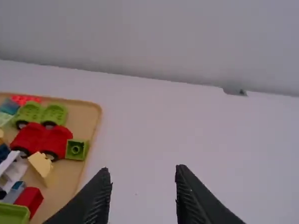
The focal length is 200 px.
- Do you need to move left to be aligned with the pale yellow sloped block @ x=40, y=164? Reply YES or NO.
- YES
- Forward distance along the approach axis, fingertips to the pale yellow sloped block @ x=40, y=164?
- 159 mm
